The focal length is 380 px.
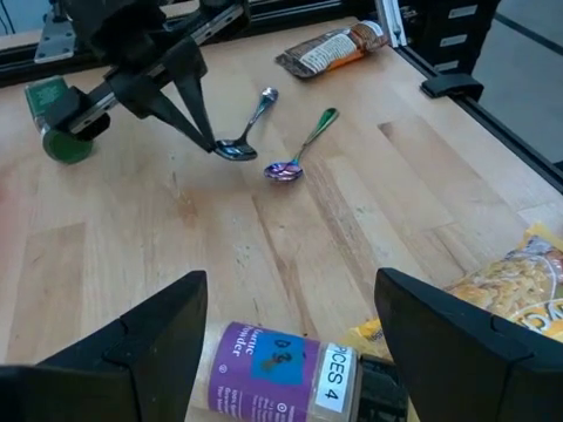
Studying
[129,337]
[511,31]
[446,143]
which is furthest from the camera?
[511,31]

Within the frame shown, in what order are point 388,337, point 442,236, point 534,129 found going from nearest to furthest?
point 388,337 → point 442,236 → point 534,129

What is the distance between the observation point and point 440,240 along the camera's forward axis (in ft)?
0.93

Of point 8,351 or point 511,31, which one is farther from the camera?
point 511,31

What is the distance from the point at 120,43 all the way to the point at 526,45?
243.9cm

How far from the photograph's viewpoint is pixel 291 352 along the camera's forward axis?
0.18m

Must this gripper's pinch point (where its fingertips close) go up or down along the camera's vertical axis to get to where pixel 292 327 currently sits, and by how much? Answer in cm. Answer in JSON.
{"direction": "down", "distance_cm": 5.4}

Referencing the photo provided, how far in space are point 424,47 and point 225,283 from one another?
0.54 metres

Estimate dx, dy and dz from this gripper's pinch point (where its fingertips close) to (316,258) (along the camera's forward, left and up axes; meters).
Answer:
(0.165, -0.022, -0.014)

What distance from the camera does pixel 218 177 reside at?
337 millimetres

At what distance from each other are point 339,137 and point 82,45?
1.229 feet

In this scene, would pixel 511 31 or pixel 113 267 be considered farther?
pixel 511 31

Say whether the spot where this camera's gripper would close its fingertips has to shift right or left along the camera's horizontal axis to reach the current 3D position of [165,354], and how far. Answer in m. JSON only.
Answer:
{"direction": "left", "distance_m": 0.024}

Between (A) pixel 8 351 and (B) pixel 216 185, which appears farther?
(B) pixel 216 185

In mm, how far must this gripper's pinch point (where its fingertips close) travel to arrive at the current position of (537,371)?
64

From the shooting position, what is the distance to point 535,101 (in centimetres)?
176.0

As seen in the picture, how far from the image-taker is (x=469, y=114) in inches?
15.12

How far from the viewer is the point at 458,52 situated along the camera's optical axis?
2.089ft

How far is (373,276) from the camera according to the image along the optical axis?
26.4 cm

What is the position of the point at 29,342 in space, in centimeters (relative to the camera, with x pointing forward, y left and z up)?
(23.6, 16.6, -8.7)

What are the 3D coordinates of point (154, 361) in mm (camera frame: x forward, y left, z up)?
(65, 22, -27)

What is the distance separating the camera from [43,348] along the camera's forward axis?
0.23 metres

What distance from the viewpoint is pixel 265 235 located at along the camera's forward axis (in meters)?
0.29

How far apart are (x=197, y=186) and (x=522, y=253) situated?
0.24 m

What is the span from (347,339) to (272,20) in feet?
1.49

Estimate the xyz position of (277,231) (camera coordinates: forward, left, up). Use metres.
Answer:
(0.293, 0.004, -0.016)

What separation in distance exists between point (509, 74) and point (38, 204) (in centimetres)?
217.6
